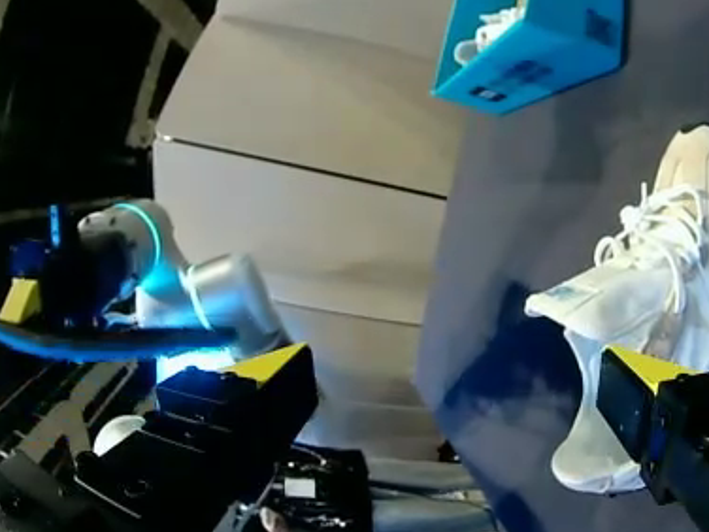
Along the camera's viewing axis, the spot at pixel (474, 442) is 0.61 m out.
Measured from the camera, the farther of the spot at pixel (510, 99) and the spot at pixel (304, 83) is the spot at pixel (304, 83).
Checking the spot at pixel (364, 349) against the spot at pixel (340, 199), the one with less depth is the spot at pixel (340, 199).
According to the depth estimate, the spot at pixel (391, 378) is 2.20 m from the camera.
